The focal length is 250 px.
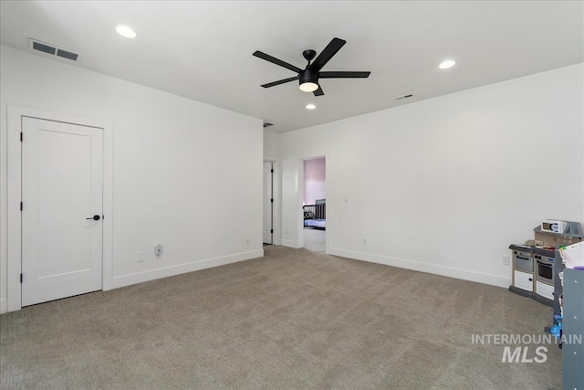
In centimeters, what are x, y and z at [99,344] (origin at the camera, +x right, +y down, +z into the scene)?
(-166, 129, 218)

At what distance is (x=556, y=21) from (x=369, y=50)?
160 centimetres

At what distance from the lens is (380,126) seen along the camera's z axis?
4777 mm

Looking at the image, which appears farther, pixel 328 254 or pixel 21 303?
pixel 328 254

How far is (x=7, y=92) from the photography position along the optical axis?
2.76m

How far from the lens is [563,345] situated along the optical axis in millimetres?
1538

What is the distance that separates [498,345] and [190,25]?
156 inches

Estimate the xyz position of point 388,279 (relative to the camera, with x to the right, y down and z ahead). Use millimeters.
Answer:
(1478, 1289, 3891)

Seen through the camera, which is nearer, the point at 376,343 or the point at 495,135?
the point at 376,343

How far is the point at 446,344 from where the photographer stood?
2.19m

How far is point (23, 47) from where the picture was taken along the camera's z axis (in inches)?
108

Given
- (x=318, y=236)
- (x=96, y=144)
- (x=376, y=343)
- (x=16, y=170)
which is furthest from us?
(x=318, y=236)

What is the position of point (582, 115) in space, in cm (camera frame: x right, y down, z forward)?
(347, -95, 303)

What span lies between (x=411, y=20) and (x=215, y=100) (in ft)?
10.1

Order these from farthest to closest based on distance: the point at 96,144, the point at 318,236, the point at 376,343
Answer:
the point at 318,236 → the point at 96,144 → the point at 376,343

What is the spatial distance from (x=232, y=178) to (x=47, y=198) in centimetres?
259

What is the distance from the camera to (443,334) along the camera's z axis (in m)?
2.34

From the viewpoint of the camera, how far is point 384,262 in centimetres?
470

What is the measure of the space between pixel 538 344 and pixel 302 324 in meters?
2.05

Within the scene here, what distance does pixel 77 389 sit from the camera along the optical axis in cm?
168

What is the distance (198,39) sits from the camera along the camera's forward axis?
2566 mm

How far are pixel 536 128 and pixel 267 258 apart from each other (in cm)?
467

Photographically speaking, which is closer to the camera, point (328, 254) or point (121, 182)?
point (121, 182)
